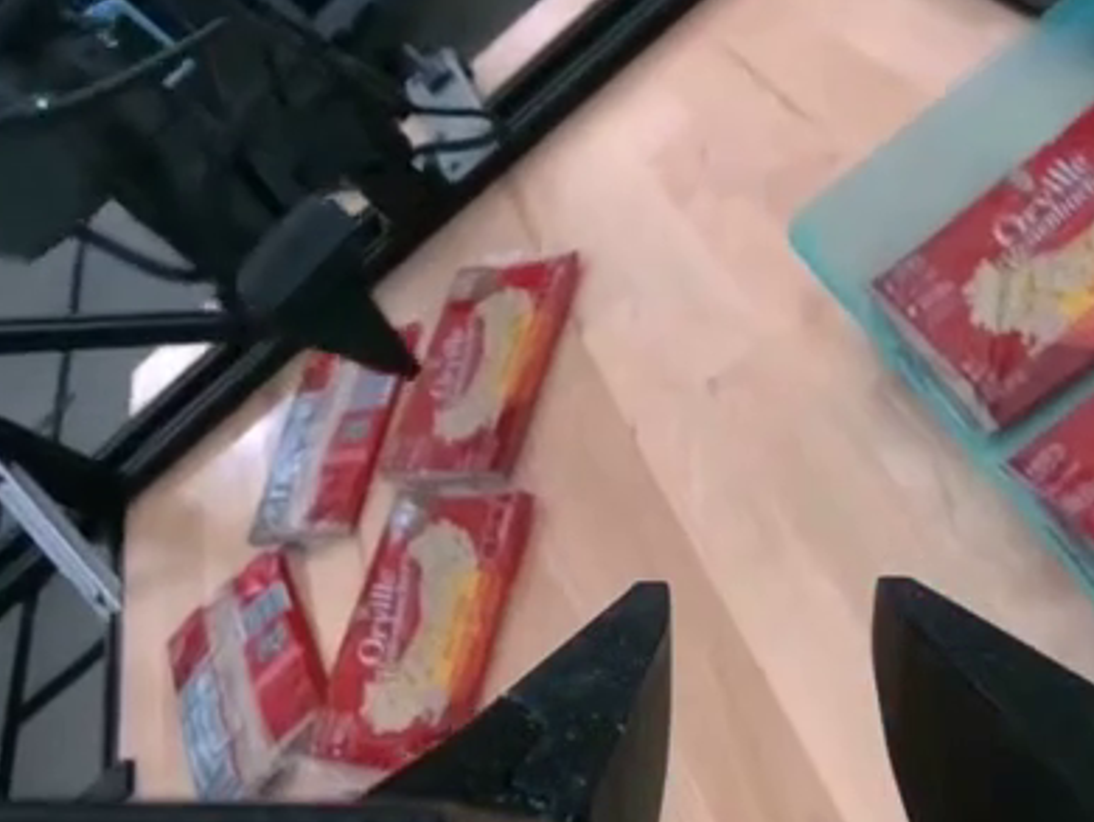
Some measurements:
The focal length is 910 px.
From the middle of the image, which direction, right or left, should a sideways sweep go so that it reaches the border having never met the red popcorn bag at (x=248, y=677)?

right

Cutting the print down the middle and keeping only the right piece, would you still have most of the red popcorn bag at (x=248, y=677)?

no

